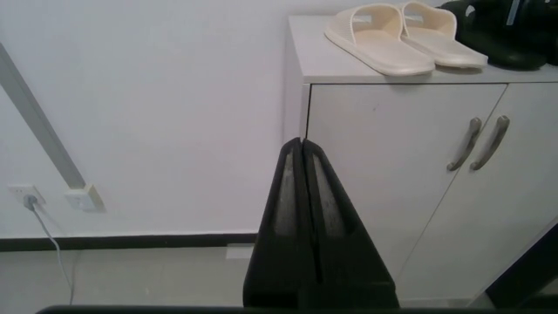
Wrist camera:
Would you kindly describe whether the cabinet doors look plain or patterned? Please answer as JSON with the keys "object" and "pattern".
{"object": "cabinet doors", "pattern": "plain"}
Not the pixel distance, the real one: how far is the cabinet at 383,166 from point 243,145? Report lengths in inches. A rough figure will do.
about 14 in
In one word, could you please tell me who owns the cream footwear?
Unknown
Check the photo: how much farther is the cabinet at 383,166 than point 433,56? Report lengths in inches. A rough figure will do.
about 3 in
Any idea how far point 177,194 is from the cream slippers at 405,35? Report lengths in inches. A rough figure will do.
about 24 in
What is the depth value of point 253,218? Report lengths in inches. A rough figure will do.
about 32 in
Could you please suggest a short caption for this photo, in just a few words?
Slippers atop a white cabinet
